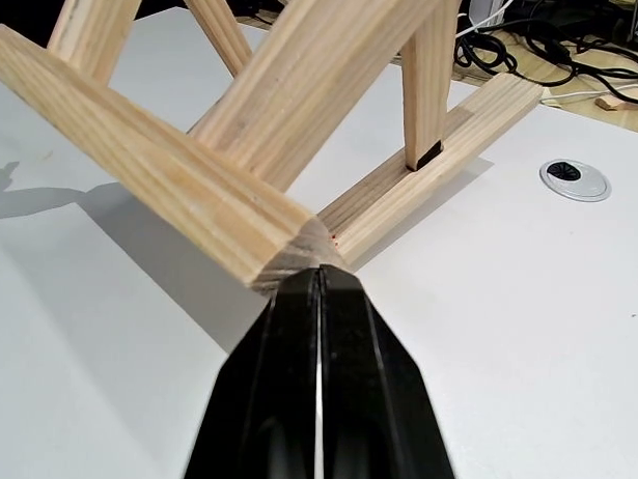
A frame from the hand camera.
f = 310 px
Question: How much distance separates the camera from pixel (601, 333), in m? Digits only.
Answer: 0.187

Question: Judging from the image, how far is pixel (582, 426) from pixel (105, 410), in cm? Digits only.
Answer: 25.7

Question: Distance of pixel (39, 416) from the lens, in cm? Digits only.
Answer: 17.2

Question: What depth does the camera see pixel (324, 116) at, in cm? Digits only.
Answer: 12.0

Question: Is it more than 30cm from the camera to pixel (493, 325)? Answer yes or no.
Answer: no

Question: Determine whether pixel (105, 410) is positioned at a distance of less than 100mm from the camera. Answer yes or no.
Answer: no

